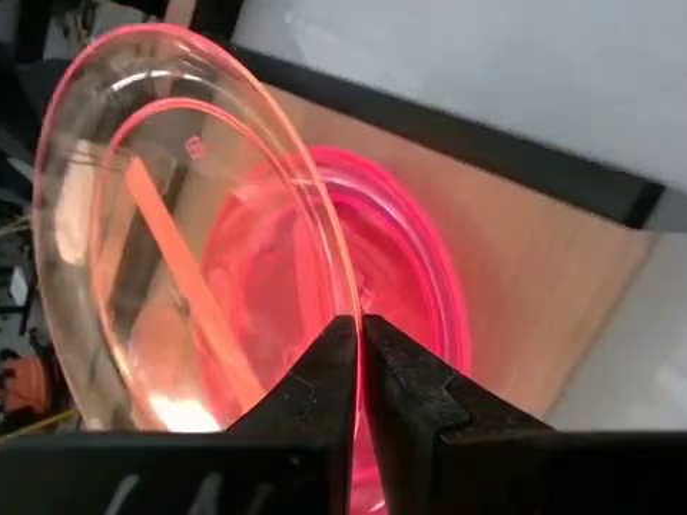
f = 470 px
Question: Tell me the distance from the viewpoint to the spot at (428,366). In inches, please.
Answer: ~3.0 in

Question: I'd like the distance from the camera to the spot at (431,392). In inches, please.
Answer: ~2.7 in

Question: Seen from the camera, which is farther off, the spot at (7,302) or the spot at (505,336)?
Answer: the spot at (7,302)

